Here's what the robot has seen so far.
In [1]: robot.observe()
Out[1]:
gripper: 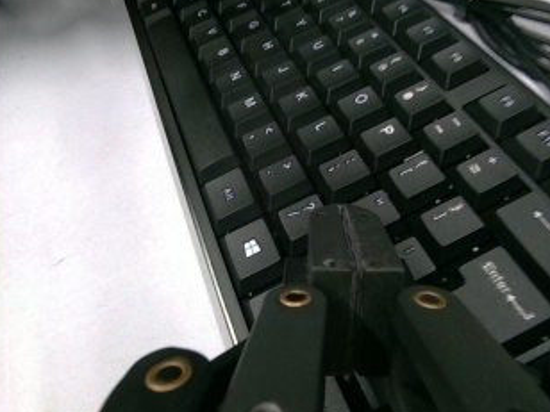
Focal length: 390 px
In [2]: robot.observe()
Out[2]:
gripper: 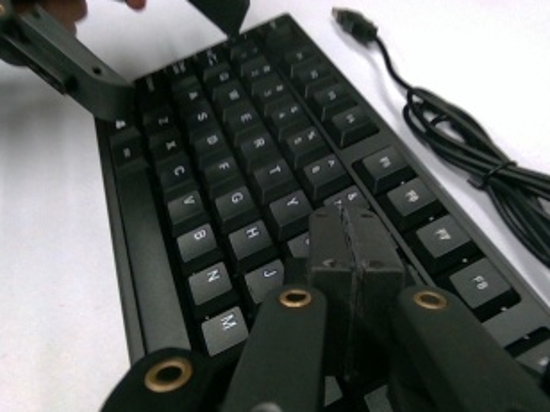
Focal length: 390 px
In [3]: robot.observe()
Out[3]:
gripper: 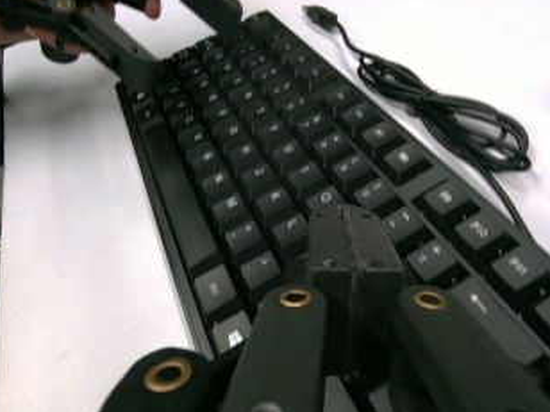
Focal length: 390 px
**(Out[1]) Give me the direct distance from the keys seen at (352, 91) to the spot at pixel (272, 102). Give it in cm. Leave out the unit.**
3.3

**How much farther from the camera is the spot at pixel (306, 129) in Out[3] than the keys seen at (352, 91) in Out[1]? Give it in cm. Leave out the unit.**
4.9

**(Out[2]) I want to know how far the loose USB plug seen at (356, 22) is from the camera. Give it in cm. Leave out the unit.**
23.0

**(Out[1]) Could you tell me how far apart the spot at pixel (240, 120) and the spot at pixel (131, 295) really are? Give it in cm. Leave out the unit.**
7.9

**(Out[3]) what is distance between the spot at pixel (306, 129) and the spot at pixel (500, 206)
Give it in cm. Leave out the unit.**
9.9

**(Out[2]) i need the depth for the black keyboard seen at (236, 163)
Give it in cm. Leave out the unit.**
17.6

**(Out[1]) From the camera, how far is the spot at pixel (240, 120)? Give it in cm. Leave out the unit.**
15.5

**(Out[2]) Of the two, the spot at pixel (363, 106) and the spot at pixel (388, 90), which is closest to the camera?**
spot at pixel (363, 106)

